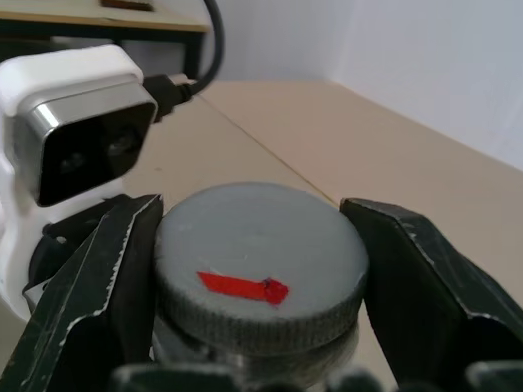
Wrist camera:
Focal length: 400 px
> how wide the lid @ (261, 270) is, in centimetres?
roughly 4.2 cm
